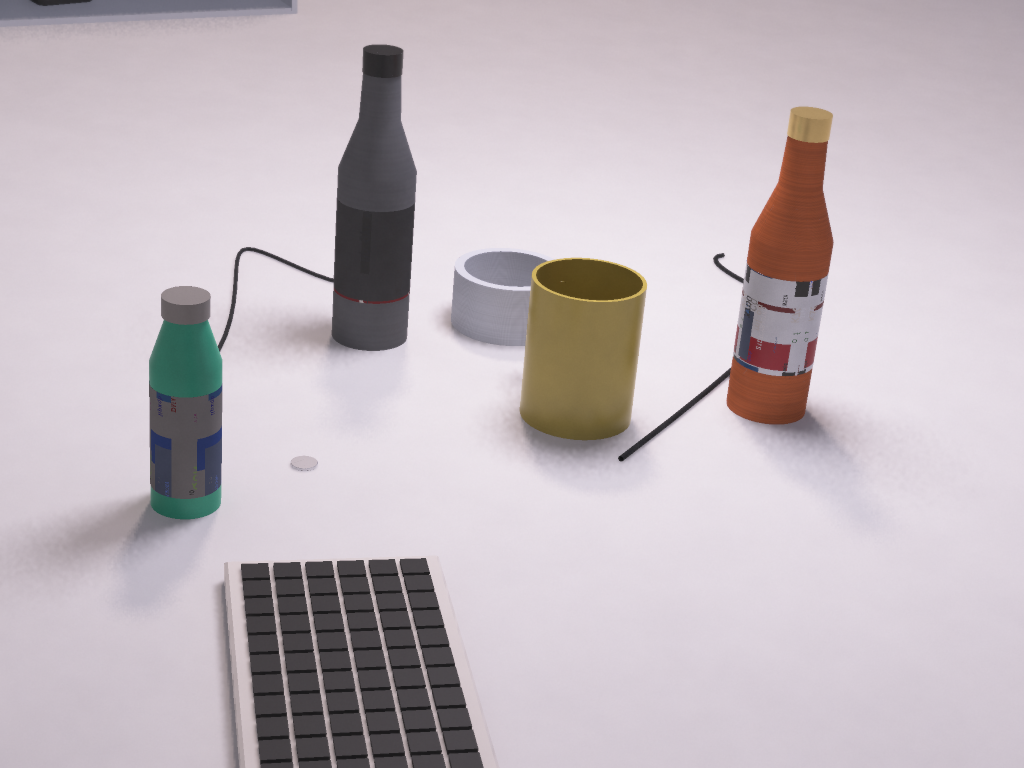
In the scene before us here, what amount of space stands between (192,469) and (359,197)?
0.302 metres

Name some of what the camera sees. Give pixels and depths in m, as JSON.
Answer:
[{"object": "mug", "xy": [582, 348], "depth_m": 1.235}, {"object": "bottle", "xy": [375, 214], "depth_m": 1.327}]

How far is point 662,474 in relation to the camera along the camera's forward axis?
1.229 metres

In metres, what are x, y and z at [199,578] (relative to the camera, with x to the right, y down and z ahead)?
(-0.188, 0.117, 1.061)

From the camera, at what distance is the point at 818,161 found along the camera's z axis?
4.081 ft

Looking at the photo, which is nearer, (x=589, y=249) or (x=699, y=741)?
(x=699, y=741)

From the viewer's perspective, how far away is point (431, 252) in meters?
1.575

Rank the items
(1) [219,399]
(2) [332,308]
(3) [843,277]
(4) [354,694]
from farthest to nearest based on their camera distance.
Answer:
(3) [843,277] → (2) [332,308] → (1) [219,399] → (4) [354,694]

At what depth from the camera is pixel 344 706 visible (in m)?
0.929

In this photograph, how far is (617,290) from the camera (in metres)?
1.293

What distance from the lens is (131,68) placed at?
2.019m

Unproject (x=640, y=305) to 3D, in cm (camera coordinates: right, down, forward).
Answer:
(9.1, -5.5, 124.4)

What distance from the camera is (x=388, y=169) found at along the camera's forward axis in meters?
1.317

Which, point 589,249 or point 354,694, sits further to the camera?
point 589,249

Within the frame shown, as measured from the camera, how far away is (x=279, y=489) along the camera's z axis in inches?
45.94

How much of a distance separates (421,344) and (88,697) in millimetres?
514

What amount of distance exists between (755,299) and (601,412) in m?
0.141

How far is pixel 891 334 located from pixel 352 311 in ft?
1.511
